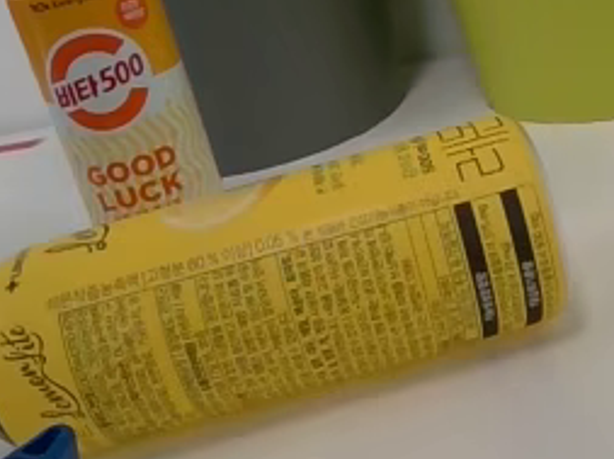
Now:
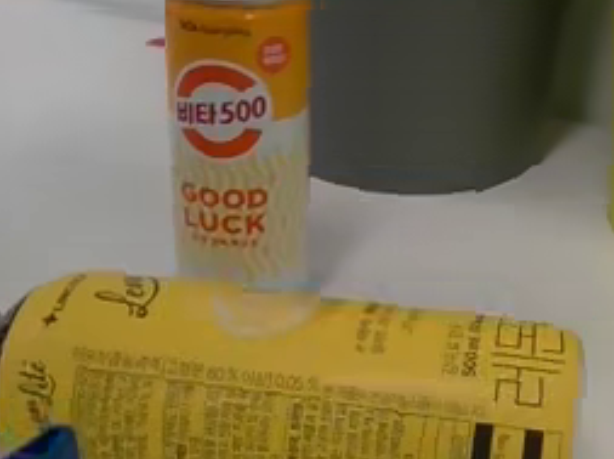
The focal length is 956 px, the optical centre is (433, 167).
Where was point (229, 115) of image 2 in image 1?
[110, 81]
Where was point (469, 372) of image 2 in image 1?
[429, 169]
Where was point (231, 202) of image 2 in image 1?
[142, 169]
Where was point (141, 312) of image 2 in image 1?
[100, 246]
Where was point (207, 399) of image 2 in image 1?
[197, 289]
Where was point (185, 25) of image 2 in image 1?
[37, 7]
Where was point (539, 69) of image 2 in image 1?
[374, 4]
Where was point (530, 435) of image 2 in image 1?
[505, 197]
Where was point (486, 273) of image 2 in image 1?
hidden
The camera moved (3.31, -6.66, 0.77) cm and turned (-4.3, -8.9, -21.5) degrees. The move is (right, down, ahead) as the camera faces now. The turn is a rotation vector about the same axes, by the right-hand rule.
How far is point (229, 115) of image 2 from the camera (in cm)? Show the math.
Same point in image 1: (110, 81)
Lens distortion: small
Without the rotation = (110, 81) rotated by (4.3, 8.9, 21.5) degrees = (327, -69)
Parallax in y = -69 − 115 = -184 px
Pixels from centre = -69 − 167 = -236 px
Depth = (focal length × move down − pixels from centre × move ahead) ÷ parallax = (956 × (-6.66) − (-236) × 0.77) ÷ (-184) = (-6366.96 − (-181.72)) ÷ (-184) = -6185.24 ÷ (-184) = 33.6 cm
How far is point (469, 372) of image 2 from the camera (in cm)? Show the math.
Same point in image 1: (429, 169)
Lens distortion: small
Without the rotation = (429, 169) rotated by (4.3, 8.9, 21.5) degrees = (588, 125)
Parallax in y = 125 − 372 = -247 px
Pixels from centre = 125 − 167 = -42 px
Depth = (focal length × move down − pixels from centre × move ahead) ÷ parallax = (956 × (-6.66) − (-42) × 0.77) ÷ (-247) = (-6366.96 − (-32.34)) ÷ (-247) = -6334.62 ÷ (-247) = 25.6 cm
